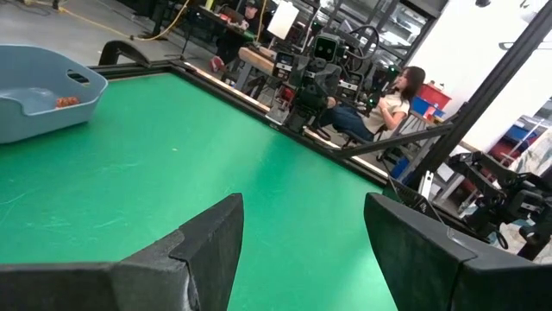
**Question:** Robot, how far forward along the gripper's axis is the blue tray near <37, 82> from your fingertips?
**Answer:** 0.278 m.

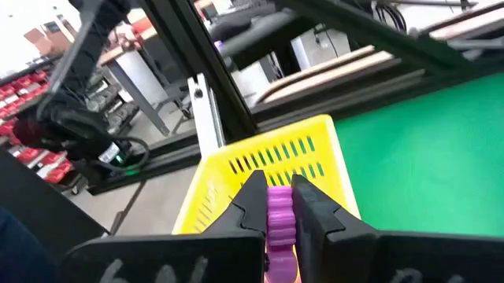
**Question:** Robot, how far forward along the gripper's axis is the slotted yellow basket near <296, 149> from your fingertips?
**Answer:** 0.086 m.

